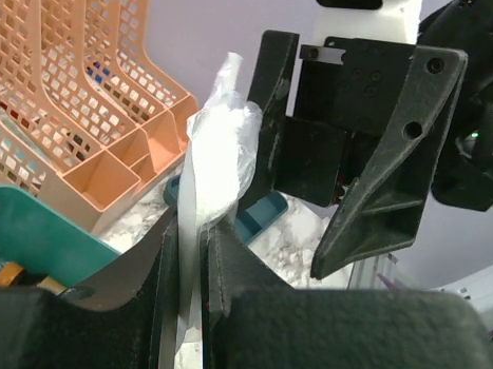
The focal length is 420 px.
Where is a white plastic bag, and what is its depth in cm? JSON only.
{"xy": [208, 173], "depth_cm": 13.1}
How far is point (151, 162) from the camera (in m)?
0.612
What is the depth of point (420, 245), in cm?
82.2
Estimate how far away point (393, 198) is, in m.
0.203
